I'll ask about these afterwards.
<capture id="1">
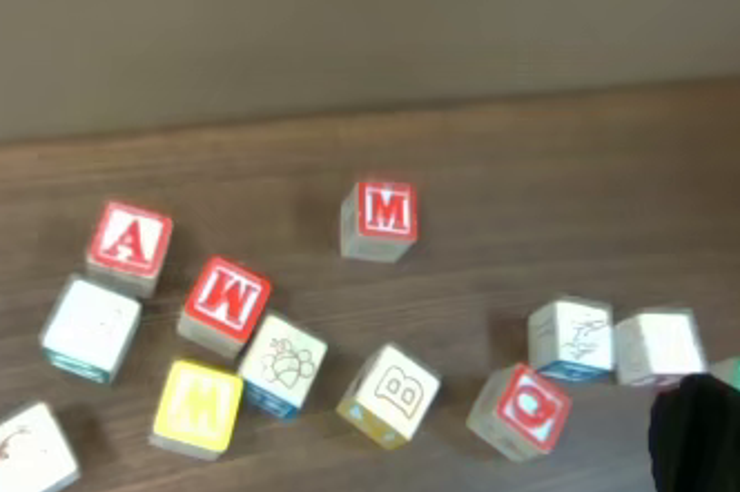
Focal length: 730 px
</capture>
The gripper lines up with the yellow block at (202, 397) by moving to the left.
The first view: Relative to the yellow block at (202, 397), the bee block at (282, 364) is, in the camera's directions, 3cm right, 1cm up and 1cm forward.
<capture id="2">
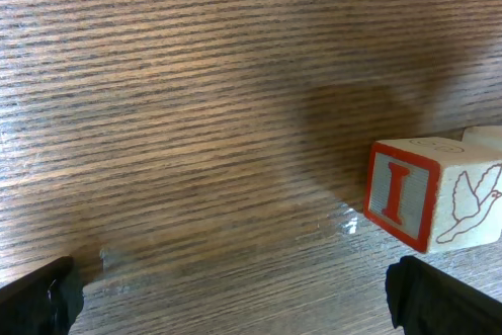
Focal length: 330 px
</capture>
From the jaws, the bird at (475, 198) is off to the right as seen in the photo.
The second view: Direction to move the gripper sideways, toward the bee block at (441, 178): right.
